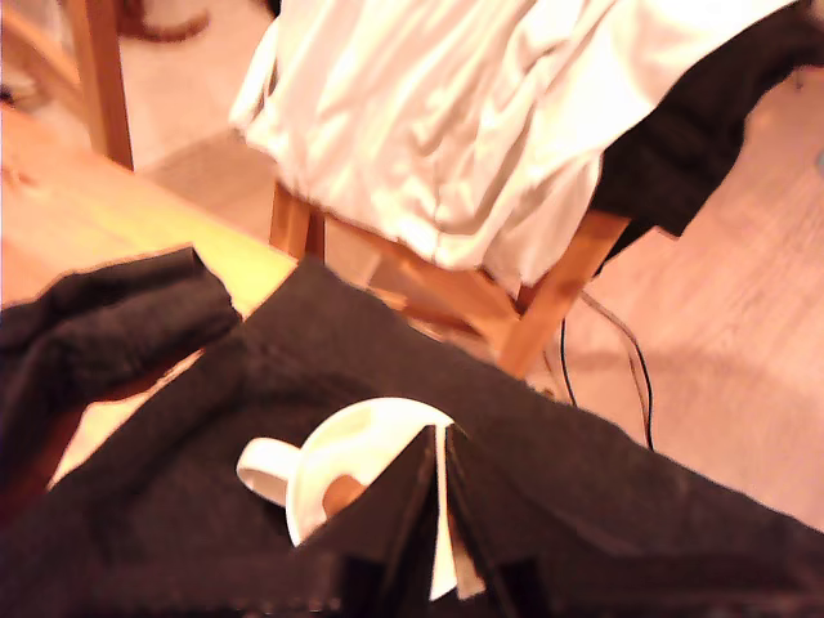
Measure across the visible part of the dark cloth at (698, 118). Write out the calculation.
True size ≈ 5.5 cm
Edge pixels: (670, 90), (737, 158)
Apparent size = sqrt((737 - 670)^2 + (158 - 90)^2) = 95 px
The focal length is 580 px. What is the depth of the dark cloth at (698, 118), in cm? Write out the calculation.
Depth = focal length * true size / apparent size = 580 * 5.5 / 95 = 33.6 cm
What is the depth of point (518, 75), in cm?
36.8
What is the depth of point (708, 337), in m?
1.355
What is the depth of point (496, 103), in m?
0.386
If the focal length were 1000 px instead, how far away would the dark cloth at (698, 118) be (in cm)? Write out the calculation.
Depth = focal length * true size / apparent size = 1000 * 5.5 / 95 = 57.9 cm
